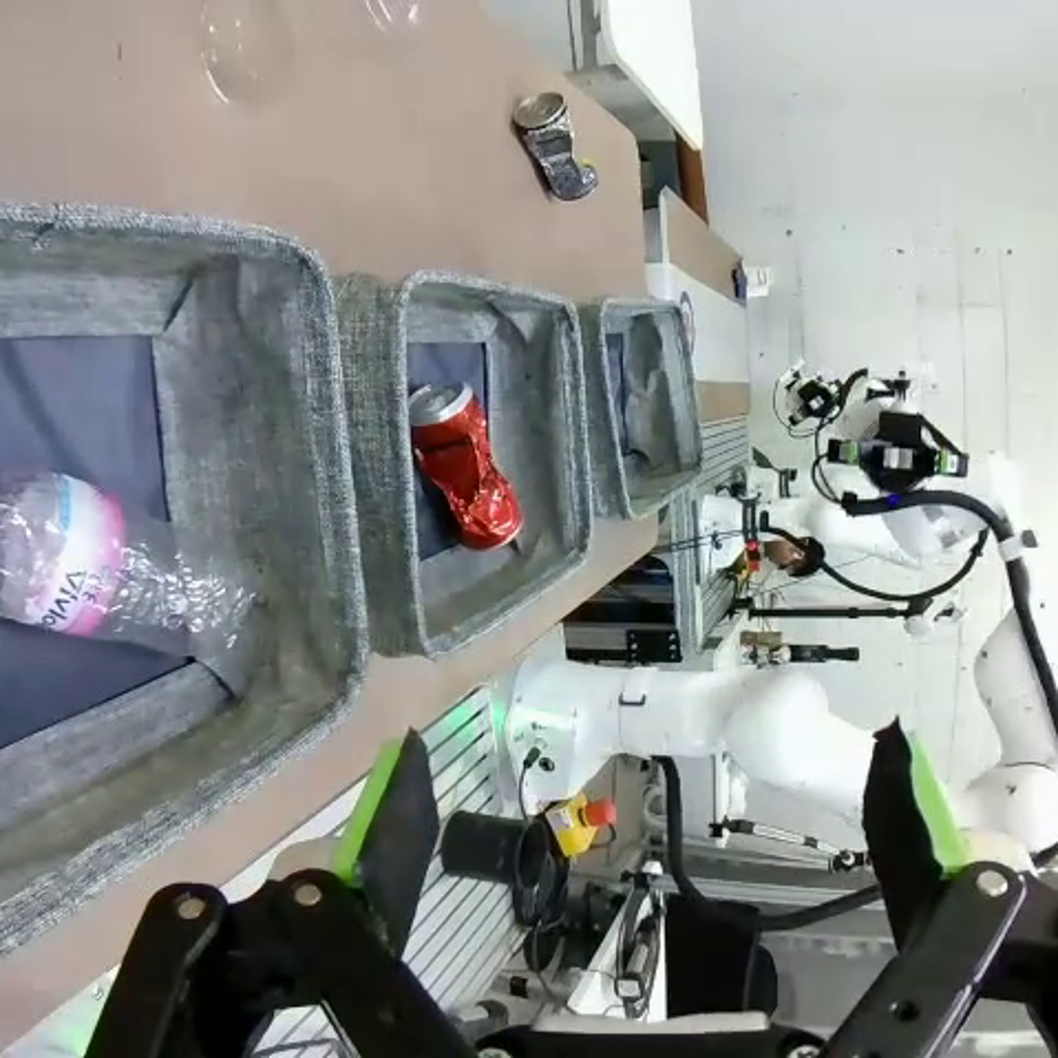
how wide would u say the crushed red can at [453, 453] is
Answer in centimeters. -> 4.7
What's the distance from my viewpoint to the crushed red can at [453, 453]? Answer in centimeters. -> 54.4
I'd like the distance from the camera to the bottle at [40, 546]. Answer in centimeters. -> 23.8
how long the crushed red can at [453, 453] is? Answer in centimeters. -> 12.9
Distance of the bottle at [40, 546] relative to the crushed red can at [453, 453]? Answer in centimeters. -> 32.7
